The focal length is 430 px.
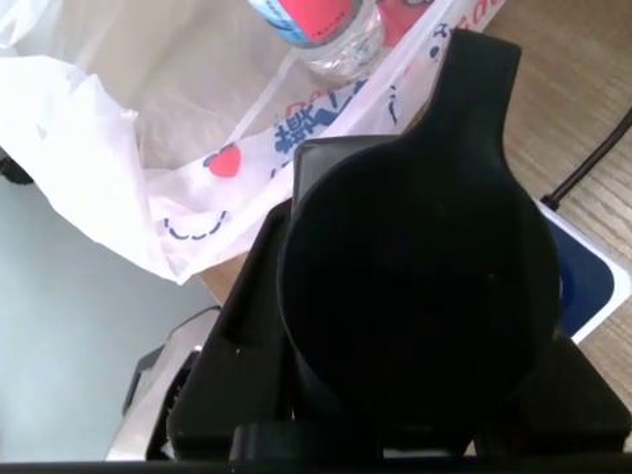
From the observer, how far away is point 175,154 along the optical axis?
34.0 centimetres

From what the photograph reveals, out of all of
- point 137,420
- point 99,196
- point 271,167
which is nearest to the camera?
point 99,196

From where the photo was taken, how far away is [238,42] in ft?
1.08

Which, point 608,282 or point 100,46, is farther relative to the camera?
point 100,46

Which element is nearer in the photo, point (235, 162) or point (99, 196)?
point (99, 196)

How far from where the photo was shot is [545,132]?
0.713 ft

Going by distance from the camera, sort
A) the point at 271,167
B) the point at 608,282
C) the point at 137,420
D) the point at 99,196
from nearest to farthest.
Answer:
the point at 608,282, the point at 99,196, the point at 271,167, the point at 137,420

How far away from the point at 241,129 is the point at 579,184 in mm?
222

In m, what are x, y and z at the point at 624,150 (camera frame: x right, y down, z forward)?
(0.148, -0.041, 0.198)

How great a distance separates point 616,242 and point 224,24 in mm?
307

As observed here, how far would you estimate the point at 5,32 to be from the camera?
0.27 m

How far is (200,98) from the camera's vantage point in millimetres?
338

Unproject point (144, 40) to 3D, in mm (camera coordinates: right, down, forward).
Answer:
(-138, -159, 345)

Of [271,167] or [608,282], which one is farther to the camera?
[271,167]

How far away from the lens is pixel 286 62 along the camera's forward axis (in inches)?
12.03

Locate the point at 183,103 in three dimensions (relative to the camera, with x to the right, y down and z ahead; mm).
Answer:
(-106, -108, 345)

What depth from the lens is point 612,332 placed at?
0.615 ft

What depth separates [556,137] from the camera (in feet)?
0.70

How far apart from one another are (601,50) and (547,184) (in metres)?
0.07

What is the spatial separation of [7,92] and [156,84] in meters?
0.12

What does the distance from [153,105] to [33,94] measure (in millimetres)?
120

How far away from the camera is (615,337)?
0.612ft

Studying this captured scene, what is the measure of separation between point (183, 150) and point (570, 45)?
268 millimetres
